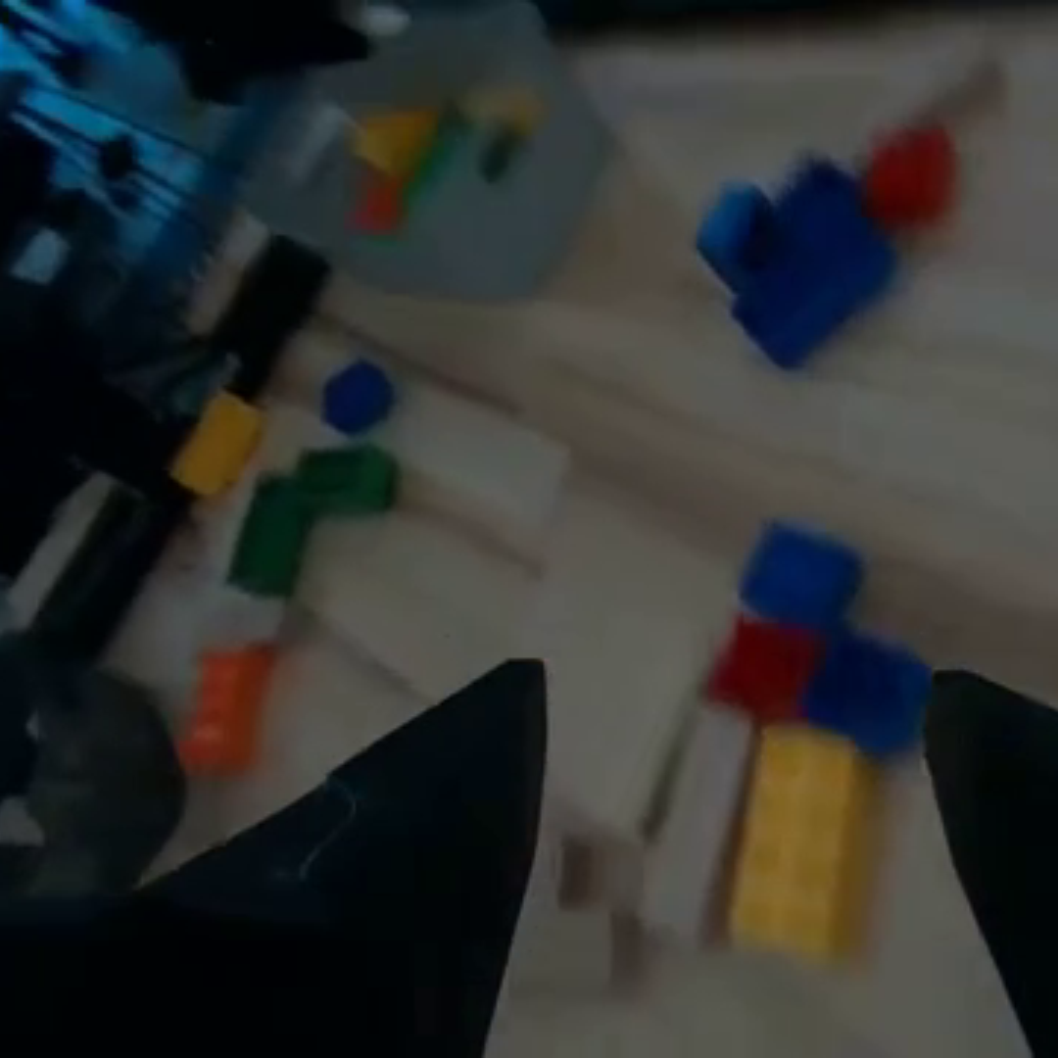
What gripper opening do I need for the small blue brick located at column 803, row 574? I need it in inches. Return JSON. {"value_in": 1.6}
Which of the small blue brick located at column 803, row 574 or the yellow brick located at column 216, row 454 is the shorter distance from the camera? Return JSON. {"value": "small blue brick"}
